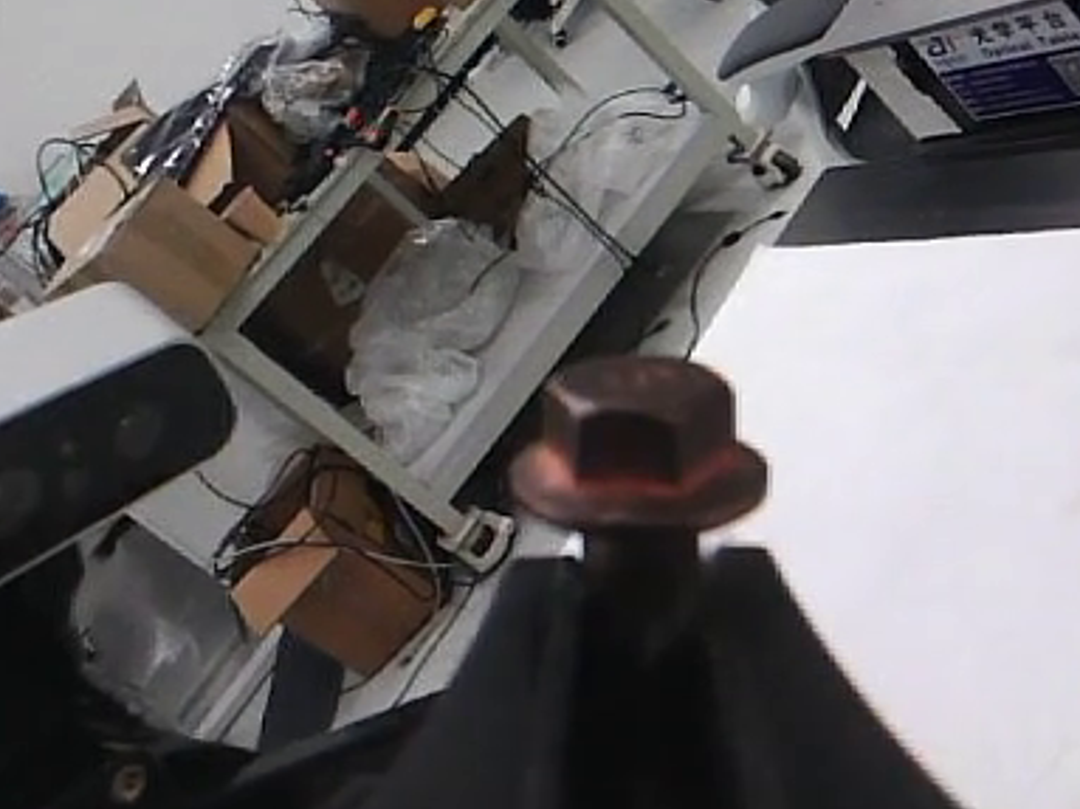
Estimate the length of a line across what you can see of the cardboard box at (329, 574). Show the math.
Real size ~ 23.4 cm
Opposite edges: (279, 625), (385, 519)
Apparent size = sqrt((385 - 279)**2 + (625 - 519)**2) = 150 px
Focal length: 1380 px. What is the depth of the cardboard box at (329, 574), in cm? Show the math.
Distance from the camera = focal length * real size / apparent size = 1380 * 23.4 / 150 = 215.3 cm
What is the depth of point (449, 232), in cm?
265.0
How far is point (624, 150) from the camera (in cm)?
250.8
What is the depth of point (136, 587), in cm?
270.0
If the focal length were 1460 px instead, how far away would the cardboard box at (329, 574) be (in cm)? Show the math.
Distance from the camera = focal length * real size / apparent size = 1460 * 23.4 / 150 = 227.8 cm
